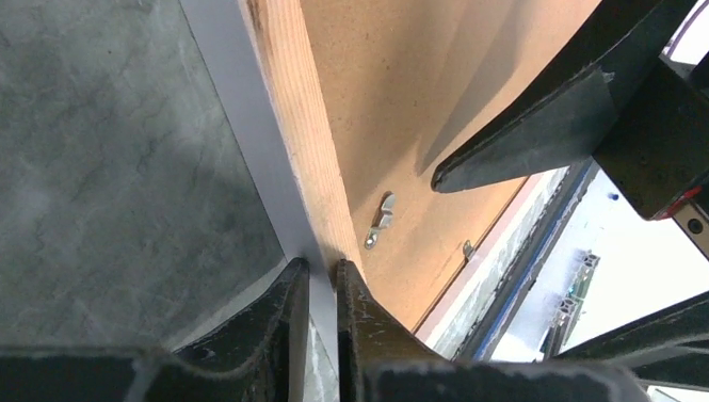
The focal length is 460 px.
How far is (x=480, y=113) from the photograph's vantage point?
0.220 metres

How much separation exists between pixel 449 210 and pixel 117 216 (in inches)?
6.62

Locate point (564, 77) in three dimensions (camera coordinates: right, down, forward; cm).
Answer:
(7.2, -4.2, 16.0)

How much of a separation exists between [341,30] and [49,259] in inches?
3.50

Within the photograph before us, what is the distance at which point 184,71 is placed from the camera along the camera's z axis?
0.103 m

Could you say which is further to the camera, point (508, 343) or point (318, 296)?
point (508, 343)

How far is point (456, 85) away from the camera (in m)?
0.189

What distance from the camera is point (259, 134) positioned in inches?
4.44

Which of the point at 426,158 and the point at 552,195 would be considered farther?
the point at 552,195

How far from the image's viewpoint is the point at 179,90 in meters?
0.103

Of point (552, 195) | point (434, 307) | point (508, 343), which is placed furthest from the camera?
point (508, 343)

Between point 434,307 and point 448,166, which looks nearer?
point 448,166

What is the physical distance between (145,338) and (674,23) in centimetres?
18.6

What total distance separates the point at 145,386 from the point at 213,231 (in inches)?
3.85

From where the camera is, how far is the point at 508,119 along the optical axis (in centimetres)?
16.8

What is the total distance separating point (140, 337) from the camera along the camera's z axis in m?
0.118

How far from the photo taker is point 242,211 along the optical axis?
0.132 metres

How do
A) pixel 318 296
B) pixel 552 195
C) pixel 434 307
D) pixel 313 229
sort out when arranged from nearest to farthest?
pixel 313 229
pixel 318 296
pixel 434 307
pixel 552 195

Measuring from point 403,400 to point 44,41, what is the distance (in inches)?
3.38

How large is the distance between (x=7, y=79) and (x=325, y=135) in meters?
0.068

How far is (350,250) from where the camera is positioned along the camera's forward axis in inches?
5.88

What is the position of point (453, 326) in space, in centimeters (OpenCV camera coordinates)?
(7.6, 9.7, 35.4)

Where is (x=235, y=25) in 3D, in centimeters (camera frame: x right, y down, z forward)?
(-2.4, -3.5, 9.2)
